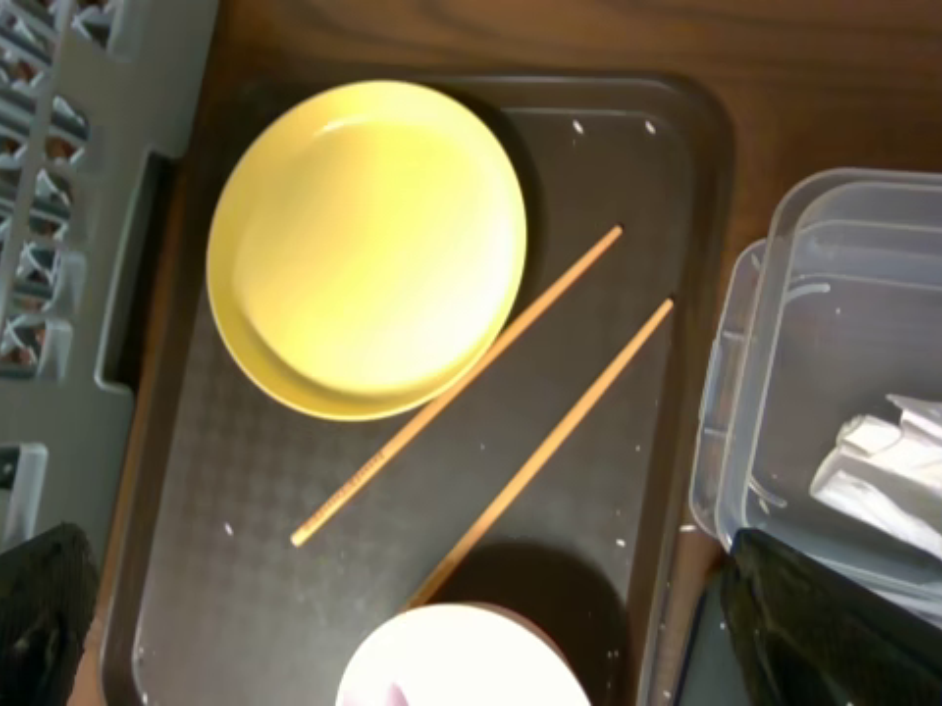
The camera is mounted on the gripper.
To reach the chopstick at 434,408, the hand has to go right.
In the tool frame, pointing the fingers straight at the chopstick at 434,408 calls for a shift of 1.7 centimeters to the right and 9.7 centimeters down.
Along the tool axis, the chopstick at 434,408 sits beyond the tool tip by 22.2 centimeters.
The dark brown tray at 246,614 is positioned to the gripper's left.
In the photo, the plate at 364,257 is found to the left of the gripper.
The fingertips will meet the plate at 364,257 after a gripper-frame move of 2.2 centimeters to the left, 3.1 centimeters down and 27.6 centimeters forward.
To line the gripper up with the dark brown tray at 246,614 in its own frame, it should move 8.9 centimeters to the left and 21.8 centimeters down.
